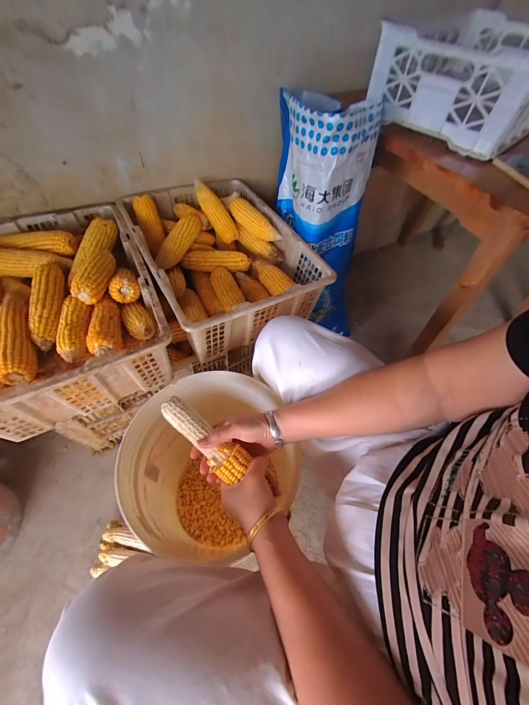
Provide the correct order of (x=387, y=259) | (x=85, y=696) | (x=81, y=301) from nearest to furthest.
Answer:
(x=85, y=696) < (x=81, y=301) < (x=387, y=259)

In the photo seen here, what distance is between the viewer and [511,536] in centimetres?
16.8

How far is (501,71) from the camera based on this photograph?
1.521ft

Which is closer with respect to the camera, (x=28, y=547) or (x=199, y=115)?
(x=28, y=547)

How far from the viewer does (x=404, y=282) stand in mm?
1367

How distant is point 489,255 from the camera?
576mm

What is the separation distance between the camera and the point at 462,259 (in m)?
1.40

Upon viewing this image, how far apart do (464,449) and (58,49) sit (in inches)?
34.13

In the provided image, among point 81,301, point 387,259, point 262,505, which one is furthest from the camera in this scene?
point 387,259

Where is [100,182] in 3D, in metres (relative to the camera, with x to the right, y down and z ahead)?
(-0.389, -0.405, 0.660)

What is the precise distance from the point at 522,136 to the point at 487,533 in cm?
88.5

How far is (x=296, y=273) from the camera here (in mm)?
722

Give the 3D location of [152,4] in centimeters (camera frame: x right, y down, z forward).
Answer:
(-20.8, -64.7, 51.6)

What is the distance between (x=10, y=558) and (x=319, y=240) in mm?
1033

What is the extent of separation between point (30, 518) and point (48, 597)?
0.18 m

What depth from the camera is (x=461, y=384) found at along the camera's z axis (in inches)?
11.83

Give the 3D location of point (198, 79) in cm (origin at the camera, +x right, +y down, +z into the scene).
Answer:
(-15.7, -65.0, 66.0)

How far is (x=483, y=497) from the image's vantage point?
202 millimetres

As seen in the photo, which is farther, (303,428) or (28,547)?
(28,547)

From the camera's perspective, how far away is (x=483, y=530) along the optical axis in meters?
0.18

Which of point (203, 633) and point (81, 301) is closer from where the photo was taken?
point (203, 633)

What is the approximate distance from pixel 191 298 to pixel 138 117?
40.7 cm

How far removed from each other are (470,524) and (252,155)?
0.99 metres
